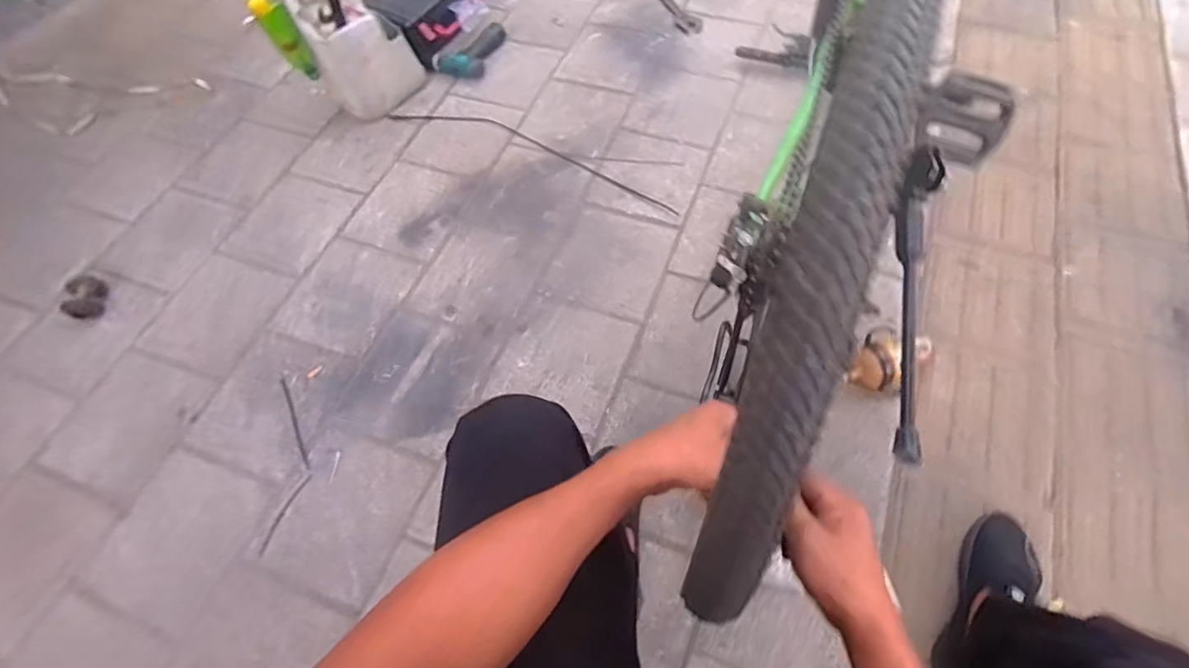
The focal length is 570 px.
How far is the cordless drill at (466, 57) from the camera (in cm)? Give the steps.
Edge pixels: (437, 72), (506, 31)
Physical size ≈ 22.4 cm
Size in the image = √((506 - 437)² + (72 - 31)²) = 80 px
Depth = focal length · physical size / size in the image = 570 · 22.4 / 80 = 159.6 cm
